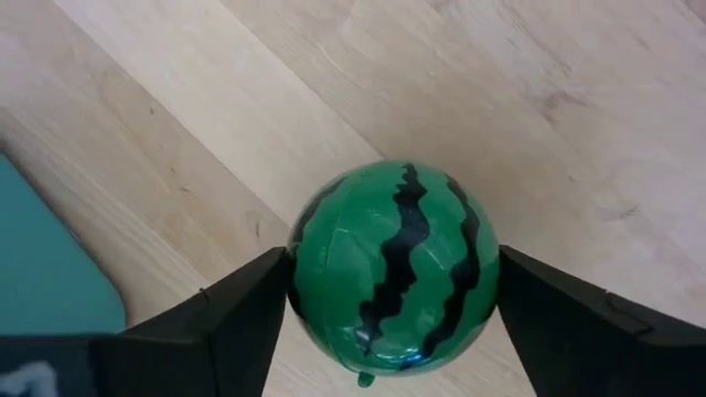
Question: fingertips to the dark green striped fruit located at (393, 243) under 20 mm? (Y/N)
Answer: N

